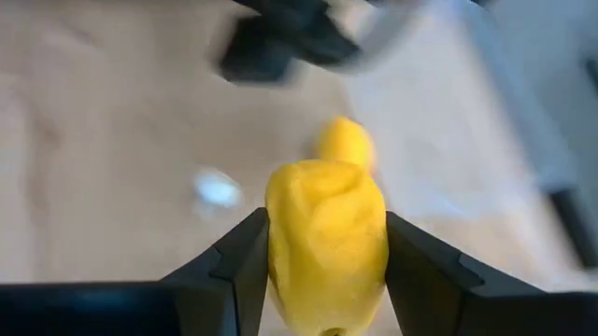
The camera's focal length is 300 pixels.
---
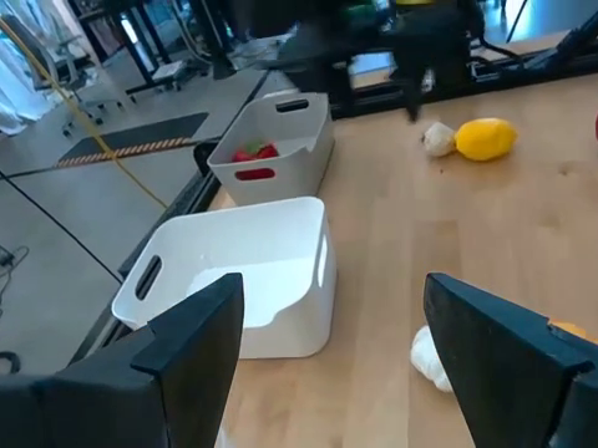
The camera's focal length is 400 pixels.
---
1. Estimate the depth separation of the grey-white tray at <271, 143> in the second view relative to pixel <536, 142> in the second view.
~7.7 inches
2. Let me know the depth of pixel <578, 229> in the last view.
~14.7 inches
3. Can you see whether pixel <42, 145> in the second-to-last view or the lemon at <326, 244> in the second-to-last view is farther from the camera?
pixel <42, 145> in the second-to-last view
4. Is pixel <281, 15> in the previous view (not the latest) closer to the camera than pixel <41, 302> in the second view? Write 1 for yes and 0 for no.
1
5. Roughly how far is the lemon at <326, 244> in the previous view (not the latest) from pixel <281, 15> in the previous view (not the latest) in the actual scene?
~4.7 inches
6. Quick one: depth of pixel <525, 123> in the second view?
~20.6 inches
